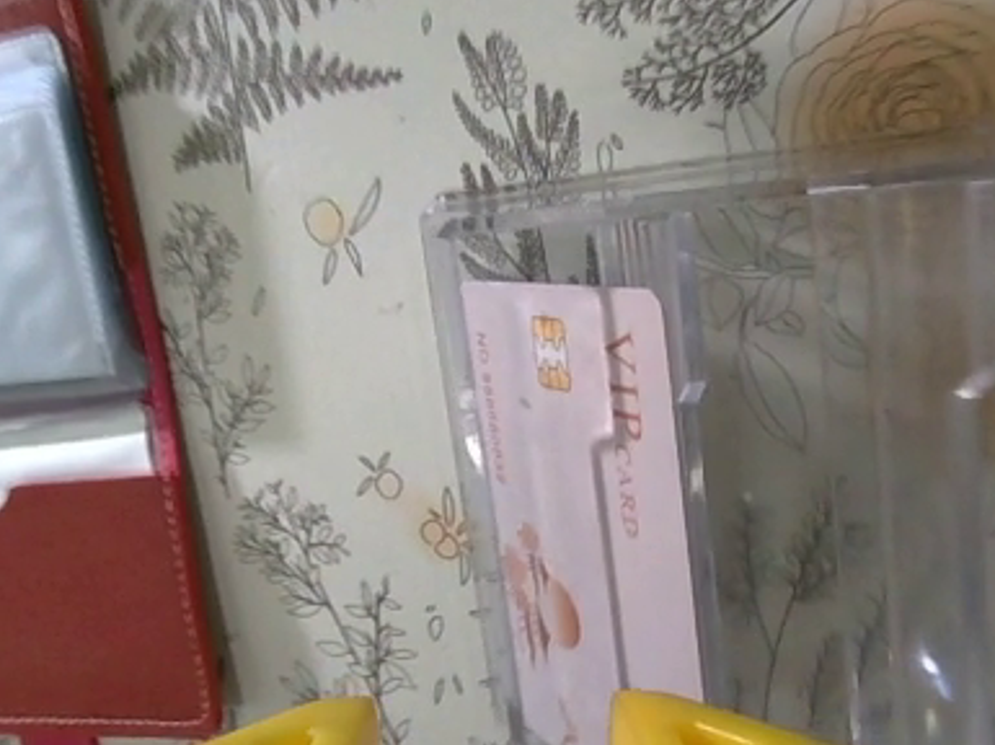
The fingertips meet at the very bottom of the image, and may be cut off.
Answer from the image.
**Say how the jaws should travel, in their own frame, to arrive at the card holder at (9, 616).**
Move the gripper 4.2 inches left, 3.0 inches down and 4.3 inches forward.

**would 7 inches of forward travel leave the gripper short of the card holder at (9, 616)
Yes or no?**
No.

